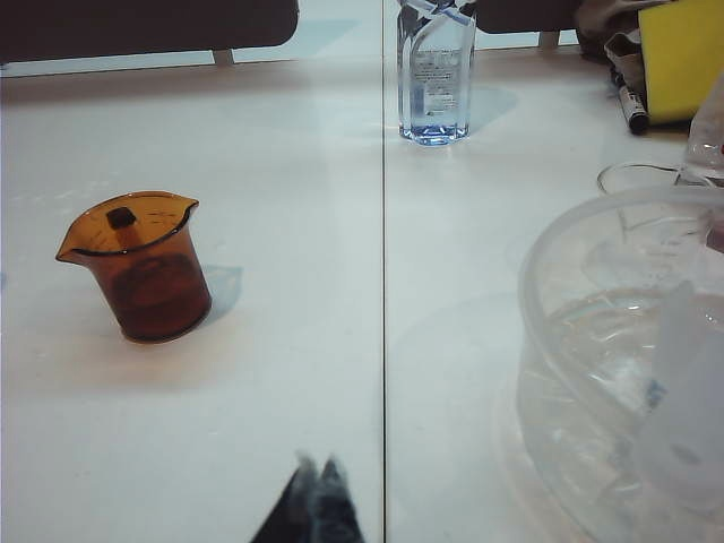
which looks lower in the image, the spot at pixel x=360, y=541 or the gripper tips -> The spot at pixel x=360, y=541 is lower in the image.
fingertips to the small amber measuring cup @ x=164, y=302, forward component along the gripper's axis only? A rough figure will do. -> Estimated 156 millimetres.
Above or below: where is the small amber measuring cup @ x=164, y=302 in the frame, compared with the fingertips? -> In the frame, the small amber measuring cup @ x=164, y=302 is above the fingertips.
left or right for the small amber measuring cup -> Left!
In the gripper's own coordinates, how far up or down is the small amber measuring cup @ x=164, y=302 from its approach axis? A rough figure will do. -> Move the gripper 73 millimetres down.
